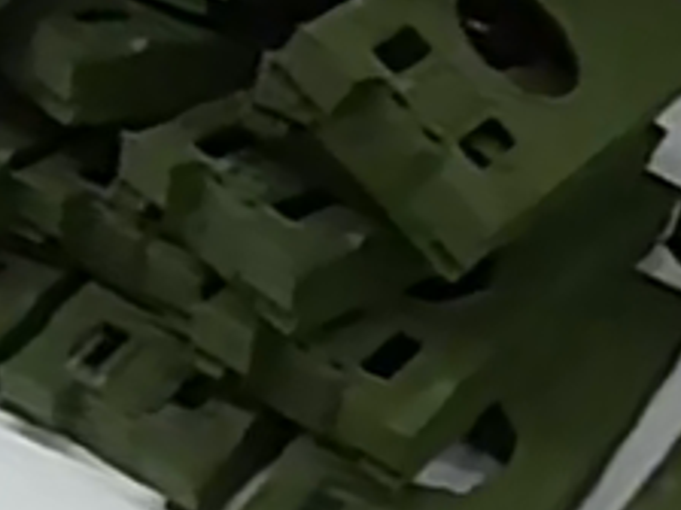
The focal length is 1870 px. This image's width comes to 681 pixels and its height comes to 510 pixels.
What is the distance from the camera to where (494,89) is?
30.9 centimetres

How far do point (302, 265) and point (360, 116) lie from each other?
2.7 centimetres

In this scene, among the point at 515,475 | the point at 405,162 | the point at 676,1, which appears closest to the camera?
the point at 405,162

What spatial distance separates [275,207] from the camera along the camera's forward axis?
1.028 ft

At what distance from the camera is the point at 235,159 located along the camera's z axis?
322 millimetres

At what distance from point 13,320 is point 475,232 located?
0.335 feet

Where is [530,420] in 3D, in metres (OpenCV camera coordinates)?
(0.034, 0.030, 0.338)

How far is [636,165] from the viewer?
370 millimetres

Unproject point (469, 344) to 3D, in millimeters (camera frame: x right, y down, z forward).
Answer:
(23, 16, 330)

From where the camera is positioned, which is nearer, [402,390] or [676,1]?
[402,390]

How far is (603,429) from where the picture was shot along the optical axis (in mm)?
353

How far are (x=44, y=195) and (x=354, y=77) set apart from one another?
7.8 centimetres

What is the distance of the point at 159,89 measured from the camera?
1.098 ft

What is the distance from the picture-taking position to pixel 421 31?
1.002ft

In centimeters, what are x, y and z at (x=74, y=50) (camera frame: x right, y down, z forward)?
(-4.7, -3.6, 33.0)

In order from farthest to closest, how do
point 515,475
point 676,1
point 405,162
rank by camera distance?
1. point 676,1
2. point 515,475
3. point 405,162

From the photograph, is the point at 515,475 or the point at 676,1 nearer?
the point at 515,475

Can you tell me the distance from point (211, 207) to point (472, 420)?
0.199ft

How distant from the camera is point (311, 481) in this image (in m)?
0.325

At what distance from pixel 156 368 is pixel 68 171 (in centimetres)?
4.0

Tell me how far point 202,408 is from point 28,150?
0.058 meters

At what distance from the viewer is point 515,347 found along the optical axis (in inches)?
13.32
